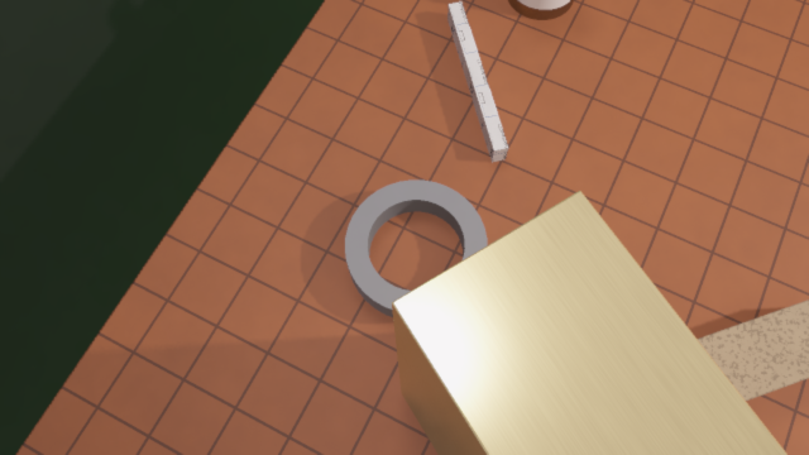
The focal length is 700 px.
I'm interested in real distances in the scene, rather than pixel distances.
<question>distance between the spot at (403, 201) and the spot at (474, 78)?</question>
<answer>132 millimetres</answer>
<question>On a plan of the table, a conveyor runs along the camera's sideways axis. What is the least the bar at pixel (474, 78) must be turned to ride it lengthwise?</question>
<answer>77 deg</answer>
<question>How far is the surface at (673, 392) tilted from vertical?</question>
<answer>90 deg</answer>
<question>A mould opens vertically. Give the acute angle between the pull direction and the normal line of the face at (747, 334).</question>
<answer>0 deg</answer>
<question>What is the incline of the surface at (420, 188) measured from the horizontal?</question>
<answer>0 deg</answer>
